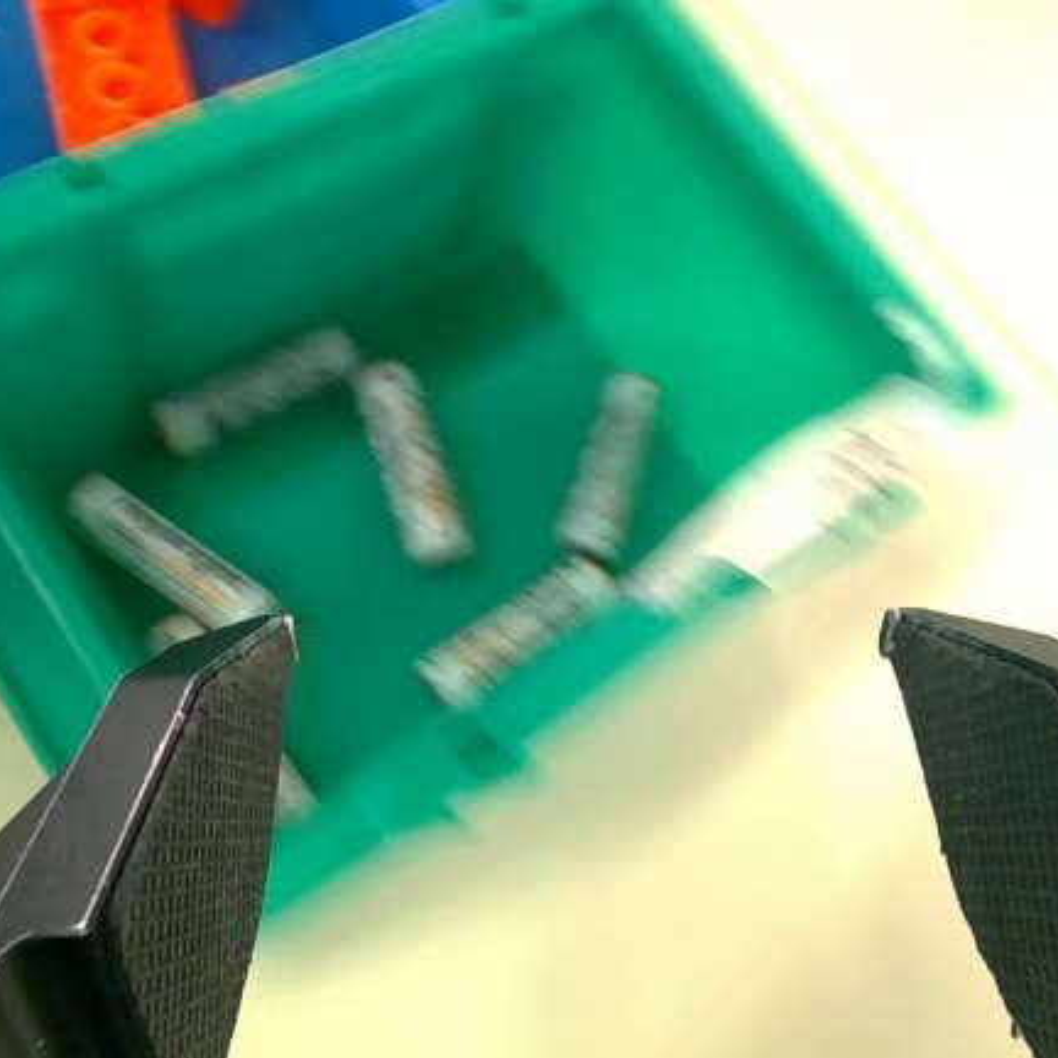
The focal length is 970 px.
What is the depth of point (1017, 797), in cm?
7.7
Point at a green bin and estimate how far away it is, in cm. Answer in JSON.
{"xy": [483, 172], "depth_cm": 22.6}
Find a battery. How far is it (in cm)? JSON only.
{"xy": [422, 495], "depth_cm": 22.2}
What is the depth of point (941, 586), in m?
0.24
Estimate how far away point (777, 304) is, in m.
0.20
